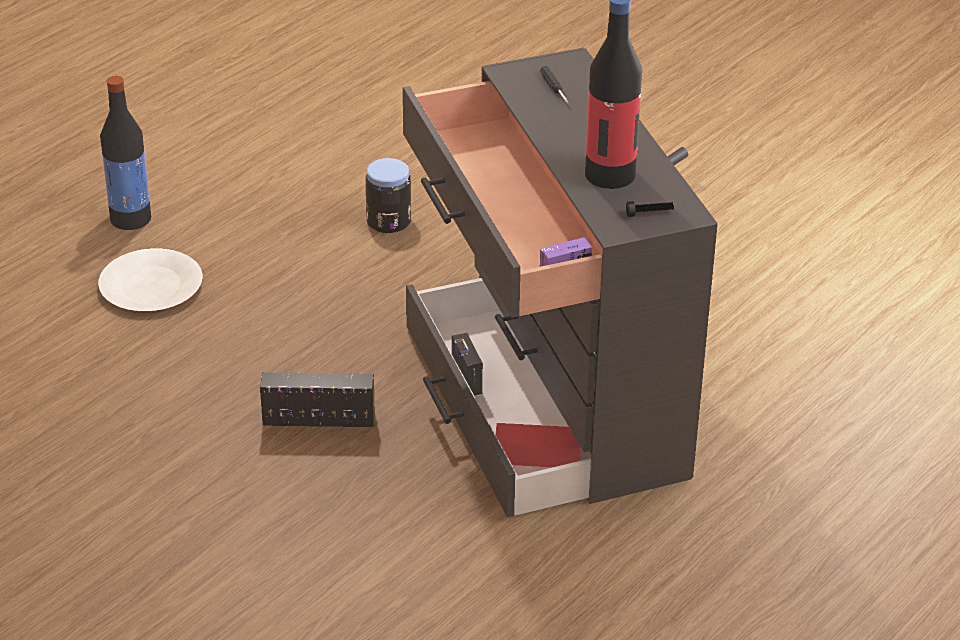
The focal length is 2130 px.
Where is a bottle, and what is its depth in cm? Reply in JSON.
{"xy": [124, 163], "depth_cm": 385.2}
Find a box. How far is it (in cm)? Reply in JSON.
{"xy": [468, 362], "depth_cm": 353.0}
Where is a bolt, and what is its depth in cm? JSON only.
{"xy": [646, 207], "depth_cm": 312.1}
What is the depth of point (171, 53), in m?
4.432
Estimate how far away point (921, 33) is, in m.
4.522
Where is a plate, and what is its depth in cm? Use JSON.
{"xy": [150, 279], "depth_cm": 382.0}
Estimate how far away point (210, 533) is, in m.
3.320
